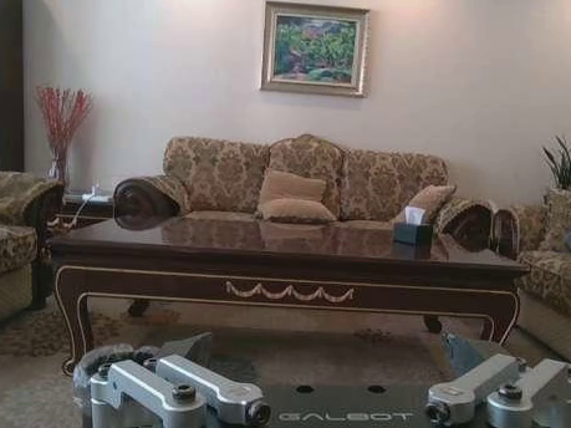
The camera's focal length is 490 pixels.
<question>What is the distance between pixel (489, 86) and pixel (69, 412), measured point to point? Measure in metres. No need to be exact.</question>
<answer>about 3.6 m</answer>
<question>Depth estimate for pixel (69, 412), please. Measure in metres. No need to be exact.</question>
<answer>about 1.5 m</answer>
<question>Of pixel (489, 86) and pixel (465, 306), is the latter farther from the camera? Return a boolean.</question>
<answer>false</answer>
